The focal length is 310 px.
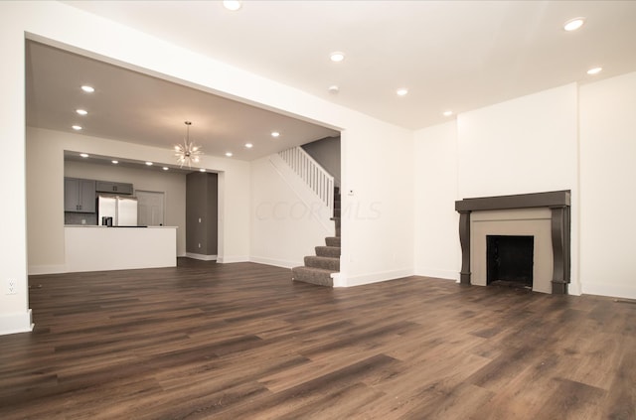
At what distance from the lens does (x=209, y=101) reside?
4.79 metres

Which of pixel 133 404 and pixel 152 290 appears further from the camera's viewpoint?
pixel 152 290

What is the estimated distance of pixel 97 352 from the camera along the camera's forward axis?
231cm

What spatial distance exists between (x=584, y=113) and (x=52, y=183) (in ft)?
31.1

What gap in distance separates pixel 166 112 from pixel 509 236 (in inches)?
239

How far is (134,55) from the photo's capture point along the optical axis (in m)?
3.09

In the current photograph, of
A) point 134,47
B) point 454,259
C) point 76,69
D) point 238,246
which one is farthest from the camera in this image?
point 238,246

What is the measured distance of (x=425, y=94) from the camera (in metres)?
4.68

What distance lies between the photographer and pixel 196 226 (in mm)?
10195

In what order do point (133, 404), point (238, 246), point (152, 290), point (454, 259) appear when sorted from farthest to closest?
point (238, 246), point (454, 259), point (152, 290), point (133, 404)

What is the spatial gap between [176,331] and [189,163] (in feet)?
15.9

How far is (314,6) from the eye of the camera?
279 cm

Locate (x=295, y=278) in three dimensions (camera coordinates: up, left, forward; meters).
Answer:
(-1.26, 0.41, 5.77)

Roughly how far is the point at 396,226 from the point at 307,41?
146 inches

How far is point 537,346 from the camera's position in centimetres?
246

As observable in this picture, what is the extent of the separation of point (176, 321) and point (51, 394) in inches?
55.8

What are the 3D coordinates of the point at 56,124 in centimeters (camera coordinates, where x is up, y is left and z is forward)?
(165, 506, 607)

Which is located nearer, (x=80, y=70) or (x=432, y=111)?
(x=80, y=70)

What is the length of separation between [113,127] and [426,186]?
6.24 meters

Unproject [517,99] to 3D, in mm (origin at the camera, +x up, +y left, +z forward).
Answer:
(1702, -3074, 4852)

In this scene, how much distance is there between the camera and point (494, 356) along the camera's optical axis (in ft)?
7.39

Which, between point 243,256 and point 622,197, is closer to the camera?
point 622,197

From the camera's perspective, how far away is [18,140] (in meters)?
2.59
